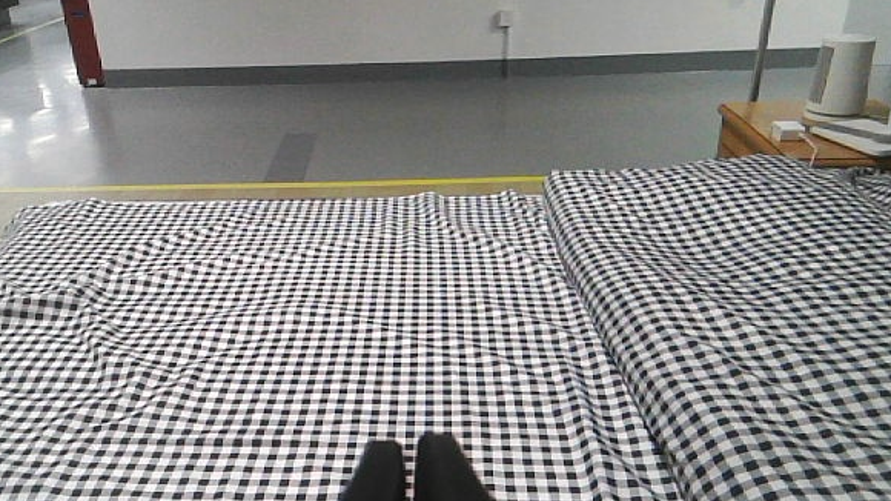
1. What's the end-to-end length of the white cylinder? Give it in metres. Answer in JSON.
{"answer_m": 0.18}
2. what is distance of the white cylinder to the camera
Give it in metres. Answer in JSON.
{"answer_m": 1.80}
